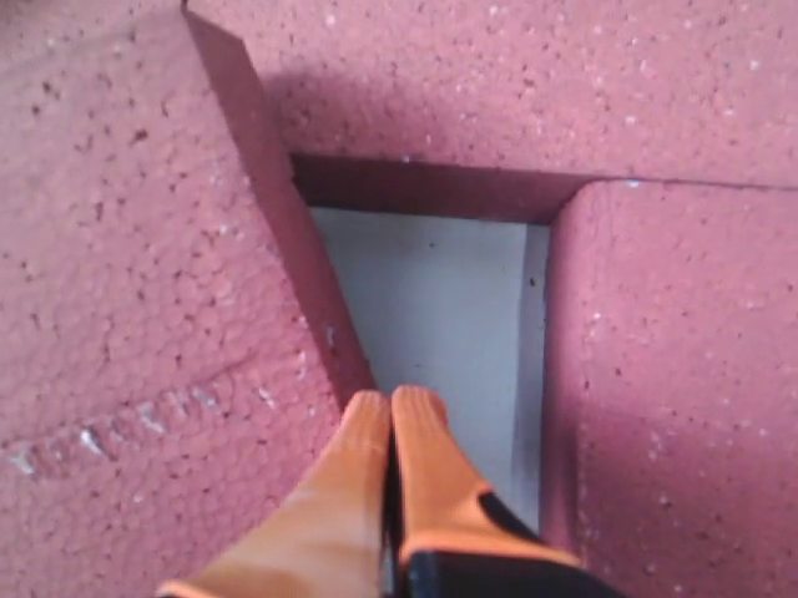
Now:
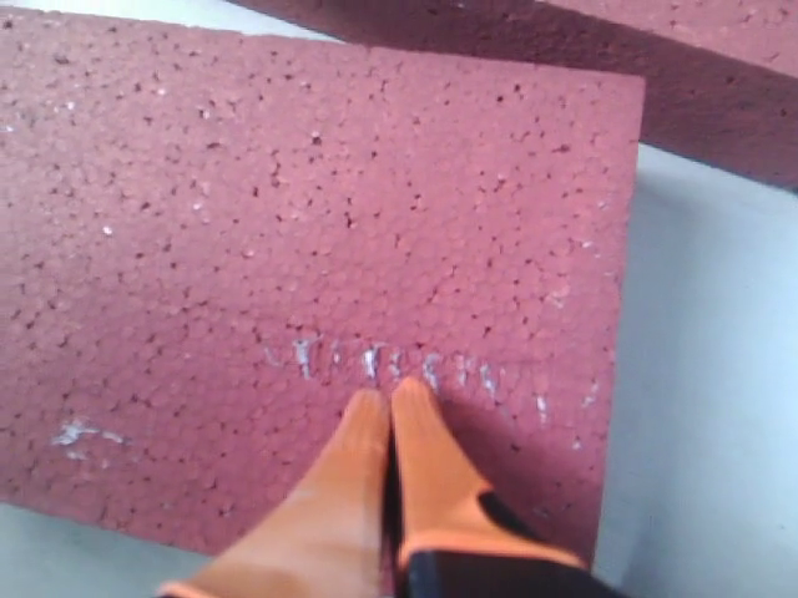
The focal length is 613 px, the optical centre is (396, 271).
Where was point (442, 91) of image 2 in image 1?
out of view
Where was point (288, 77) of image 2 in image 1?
out of view
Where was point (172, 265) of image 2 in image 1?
out of view
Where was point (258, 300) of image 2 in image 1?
out of view
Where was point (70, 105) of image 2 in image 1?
out of view
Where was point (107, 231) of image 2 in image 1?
out of view
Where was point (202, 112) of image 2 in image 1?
out of view
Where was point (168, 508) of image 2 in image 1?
out of view
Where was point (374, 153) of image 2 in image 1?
out of view
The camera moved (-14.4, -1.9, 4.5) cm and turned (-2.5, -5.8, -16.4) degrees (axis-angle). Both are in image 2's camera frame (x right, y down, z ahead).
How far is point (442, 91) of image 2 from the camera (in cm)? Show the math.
Same point in image 1: out of view, so can't triangulate
Depth by eye ≈ 13.4 cm
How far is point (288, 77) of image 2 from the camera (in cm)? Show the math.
Same point in image 1: out of view, so can't triangulate
Depth by eye ≈ 13.9 cm
